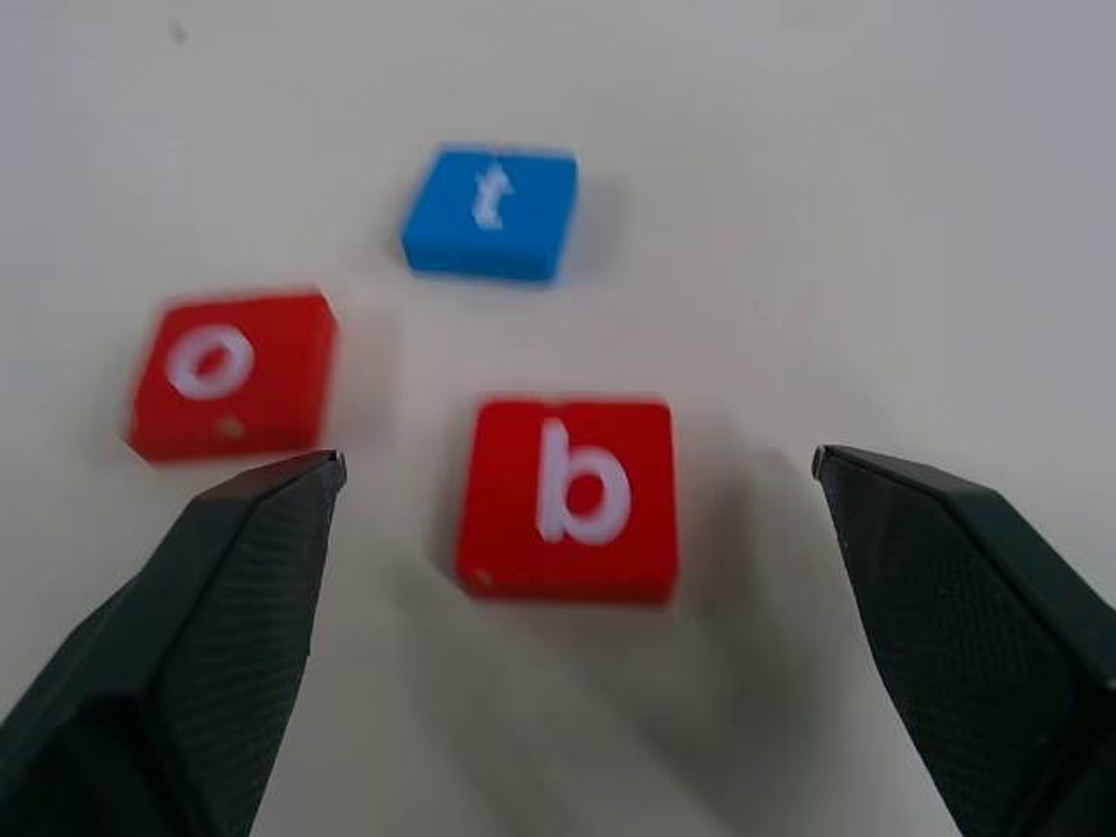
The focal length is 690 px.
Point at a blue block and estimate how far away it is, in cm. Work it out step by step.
Location: (490, 217)
Endpoints: (415, 205), (569, 220)
Size in the image = sqrt((569 - 415)**2 + (220 - 205)**2) = 155 px
True size ~ 3.3 cm
Distance = focal length * true size / size in the image = 690 * 3.3 / 155 = 14.7 cm
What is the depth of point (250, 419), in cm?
11.6
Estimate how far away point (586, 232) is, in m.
0.15
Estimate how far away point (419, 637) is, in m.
0.10
